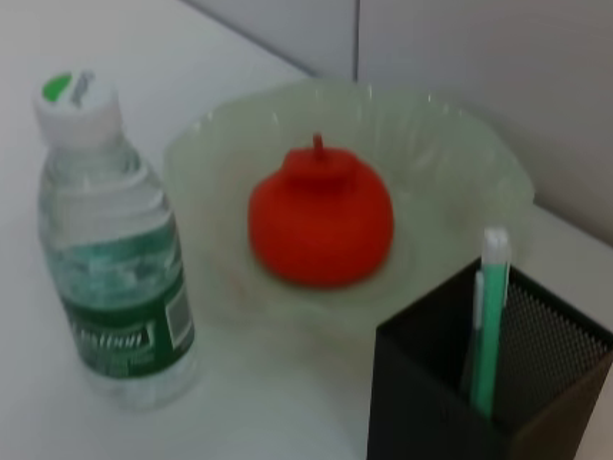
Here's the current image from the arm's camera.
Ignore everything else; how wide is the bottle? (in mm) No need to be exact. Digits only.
59
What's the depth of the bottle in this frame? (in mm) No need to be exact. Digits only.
381
